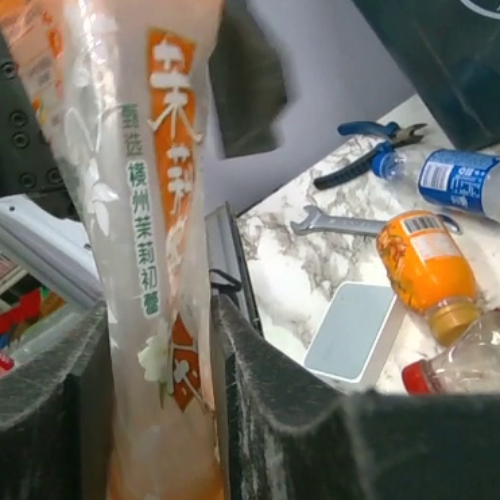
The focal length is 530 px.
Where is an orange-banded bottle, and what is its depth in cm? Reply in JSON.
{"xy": [431, 278], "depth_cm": 43.2}
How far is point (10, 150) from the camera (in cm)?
19.0
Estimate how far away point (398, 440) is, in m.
0.032
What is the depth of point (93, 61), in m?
0.106
